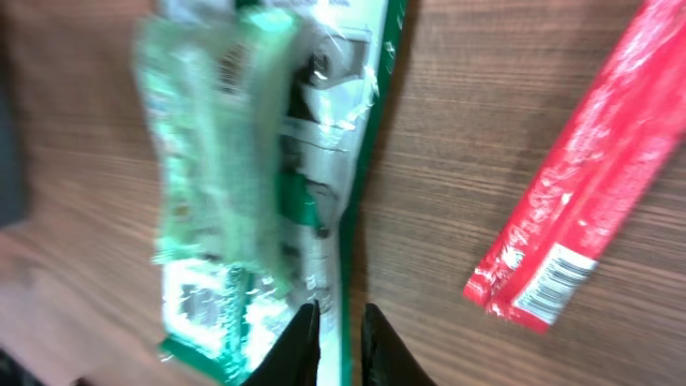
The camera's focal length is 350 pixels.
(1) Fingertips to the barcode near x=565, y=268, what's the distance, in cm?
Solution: 8.5 cm.
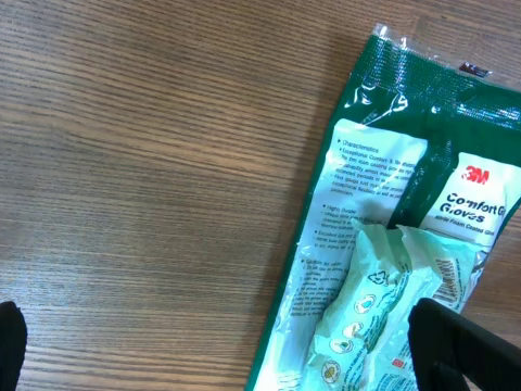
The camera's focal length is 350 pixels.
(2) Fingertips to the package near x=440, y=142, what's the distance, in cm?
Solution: 15.7 cm.
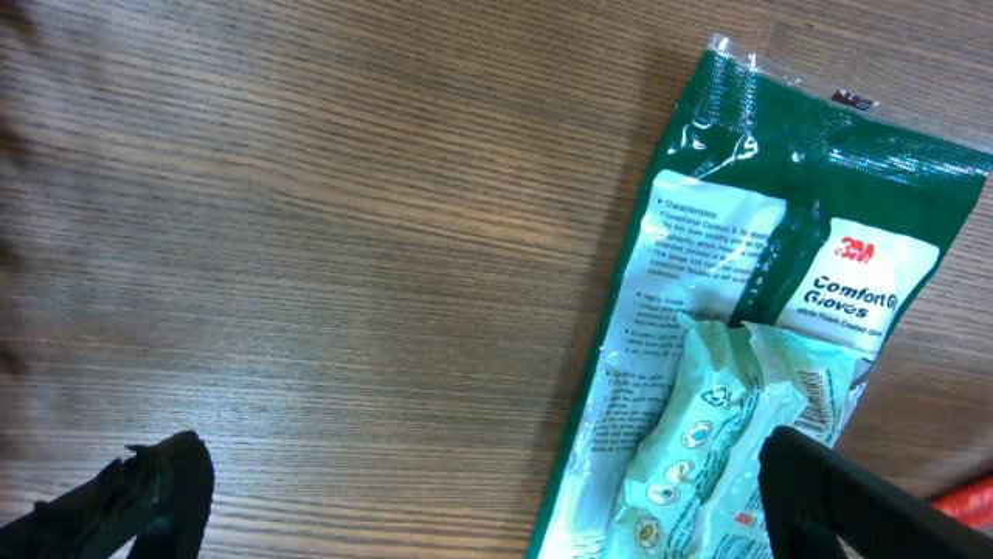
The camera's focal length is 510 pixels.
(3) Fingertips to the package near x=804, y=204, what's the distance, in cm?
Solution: 15.8 cm.
